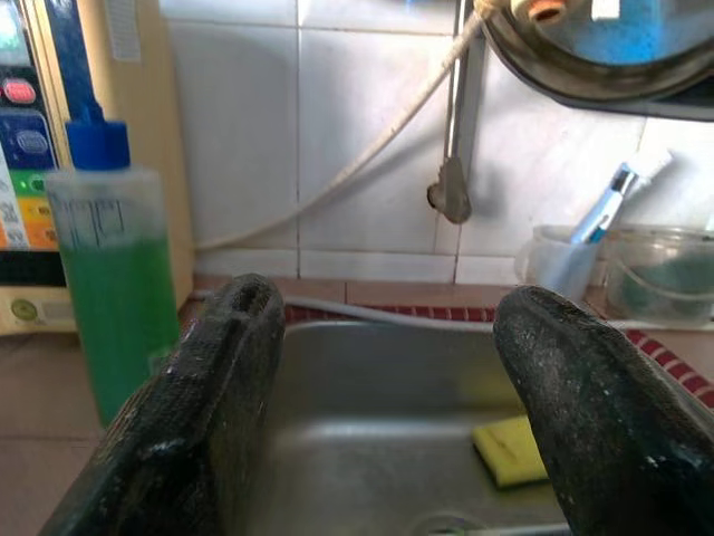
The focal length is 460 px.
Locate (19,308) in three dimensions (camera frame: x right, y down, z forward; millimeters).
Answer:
(-264, 33, 346)

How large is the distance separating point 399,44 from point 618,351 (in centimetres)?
44.7

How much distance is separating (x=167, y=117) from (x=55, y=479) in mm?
290

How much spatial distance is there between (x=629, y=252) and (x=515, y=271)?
0.412 feet

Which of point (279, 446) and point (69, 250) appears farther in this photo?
point (279, 446)

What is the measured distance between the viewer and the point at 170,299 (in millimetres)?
291

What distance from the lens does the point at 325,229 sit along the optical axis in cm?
51.6

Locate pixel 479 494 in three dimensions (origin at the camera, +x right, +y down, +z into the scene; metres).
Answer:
(0.122, 0.232, 0.453)

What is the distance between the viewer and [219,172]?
1.591 feet

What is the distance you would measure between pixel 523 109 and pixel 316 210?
0.249m

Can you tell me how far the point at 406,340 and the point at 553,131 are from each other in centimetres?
27.7

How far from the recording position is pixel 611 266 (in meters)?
0.464

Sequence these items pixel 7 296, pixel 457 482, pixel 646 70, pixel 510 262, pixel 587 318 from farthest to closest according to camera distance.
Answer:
pixel 510 262
pixel 457 482
pixel 646 70
pixel 7 296
pixel 587 318

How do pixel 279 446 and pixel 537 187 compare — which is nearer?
pixel 279 446

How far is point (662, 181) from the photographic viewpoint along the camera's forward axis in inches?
20.14

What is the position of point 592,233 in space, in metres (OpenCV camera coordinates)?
(0.241, -0.033, 0.461)

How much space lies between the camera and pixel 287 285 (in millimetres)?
515

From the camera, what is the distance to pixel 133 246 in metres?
0.254

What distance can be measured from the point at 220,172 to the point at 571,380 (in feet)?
1.533

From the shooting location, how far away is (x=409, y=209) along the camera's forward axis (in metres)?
0.511

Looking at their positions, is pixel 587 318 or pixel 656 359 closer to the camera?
pixel 587 318

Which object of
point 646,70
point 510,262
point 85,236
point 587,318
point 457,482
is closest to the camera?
point 587,318

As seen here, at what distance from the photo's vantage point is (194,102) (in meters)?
0.459
